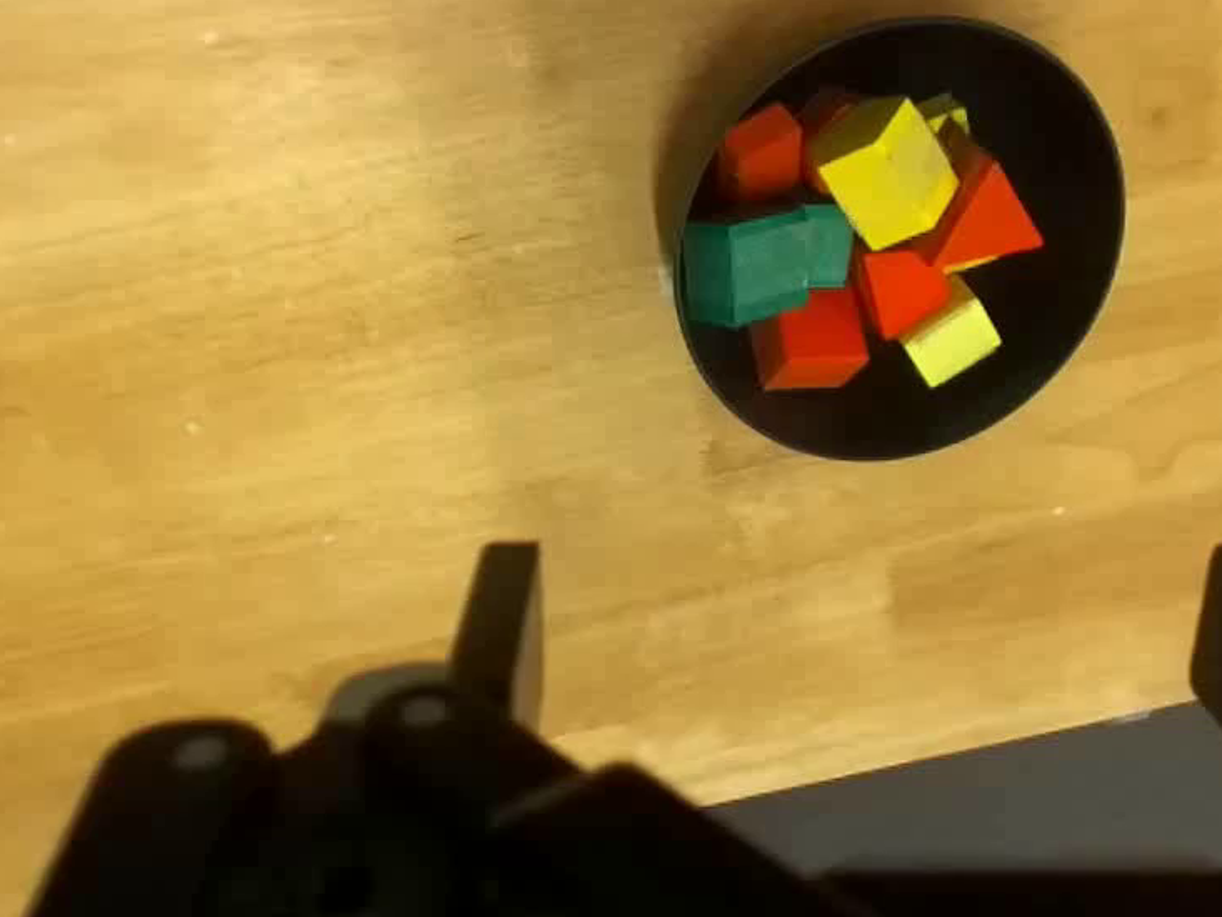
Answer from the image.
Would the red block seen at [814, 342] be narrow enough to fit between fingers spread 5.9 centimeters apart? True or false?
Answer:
True
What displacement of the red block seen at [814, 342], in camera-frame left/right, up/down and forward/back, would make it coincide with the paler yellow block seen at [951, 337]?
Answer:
5.4 centimeters to the right, 0.2 centimeters up and 0.4 centimeters back
